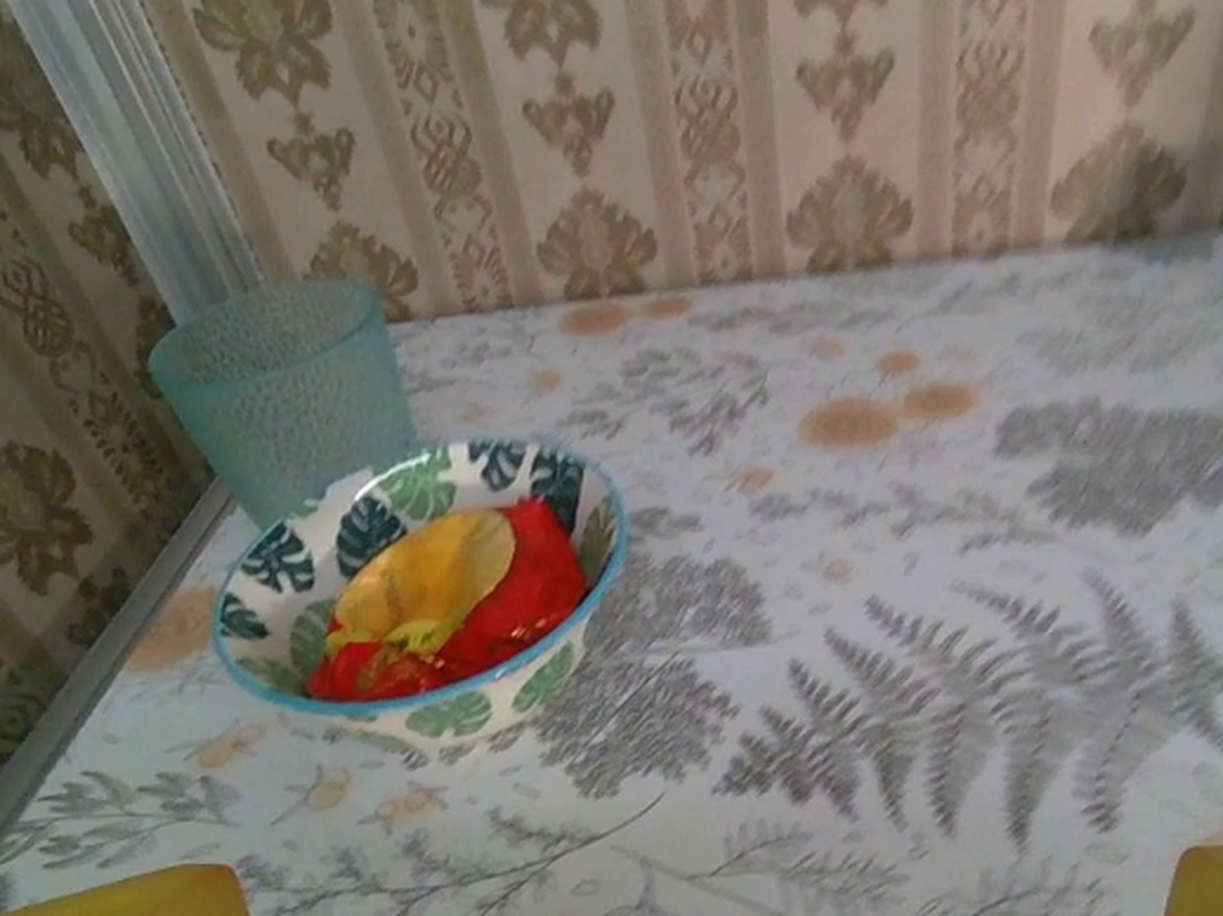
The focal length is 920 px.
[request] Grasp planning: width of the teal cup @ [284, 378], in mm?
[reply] About 70 millimeters, judging by the image.
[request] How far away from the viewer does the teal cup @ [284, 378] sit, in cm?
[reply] The depth is 28.5 centimeters.
